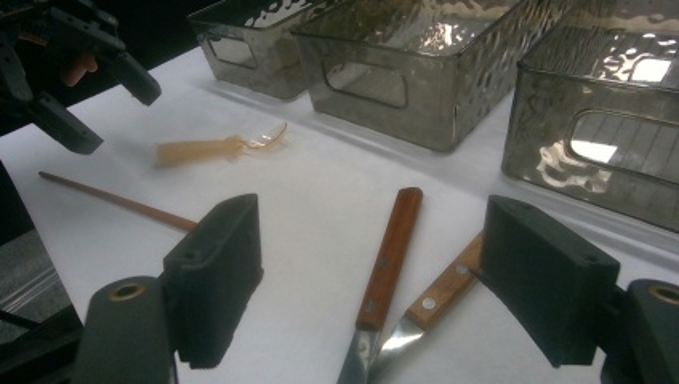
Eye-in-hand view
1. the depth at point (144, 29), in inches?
about 25in
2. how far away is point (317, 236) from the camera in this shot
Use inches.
about 9in
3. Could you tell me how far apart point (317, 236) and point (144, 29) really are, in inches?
about 25in
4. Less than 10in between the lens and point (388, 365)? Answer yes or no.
yes
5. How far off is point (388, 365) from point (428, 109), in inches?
about 6in
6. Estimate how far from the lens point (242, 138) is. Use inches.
about 13in
